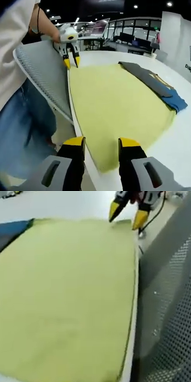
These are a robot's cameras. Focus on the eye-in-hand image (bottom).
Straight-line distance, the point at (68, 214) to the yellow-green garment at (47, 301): 0.329 m.
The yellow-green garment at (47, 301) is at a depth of 0.182 m.
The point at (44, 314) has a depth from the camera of 0.168 m.
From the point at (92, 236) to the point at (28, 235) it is 0.150 m.
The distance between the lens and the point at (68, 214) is 0.422 m.
